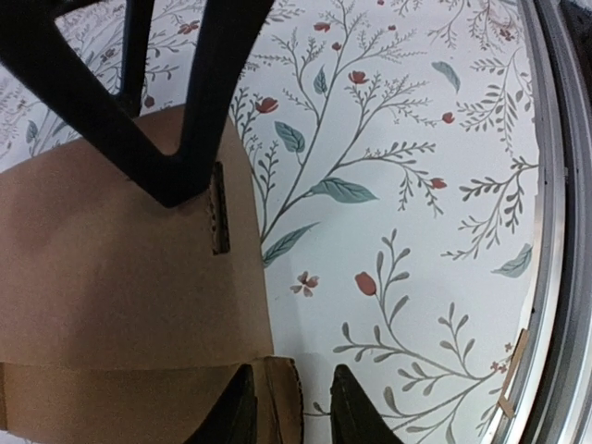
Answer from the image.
What's the 3D distance the point at (482, 124) to the point at (432, 418), in centimetres? Answer in JSON.
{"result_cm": 15.4}

Which lies at the greater depth: the point at (388, 52) or the point at (193, 167)? Answer in JSON.
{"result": "point at (388, 52)"}

Can you estimate how far the point at (201, 219) is from the point at (388, 52), in centimetres? Answer in JSON.
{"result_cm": 16.4}

Depth to the point at (475, 17), please. Answer in centimetres. Answer in JSON.
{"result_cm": 19.1}

What's the camera depth reading for the point at (482, 124), in centimetres? Answer in JSON.
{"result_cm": 15.3}

What distance is the point at (432, 418) from the camera at, in centimetres? Answer in JSON.
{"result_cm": 10.5}

Could you work out the distance between the point at (547, 351) and the point at (193, 167), in centimetres? Answer in JSON.
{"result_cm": 18.9}

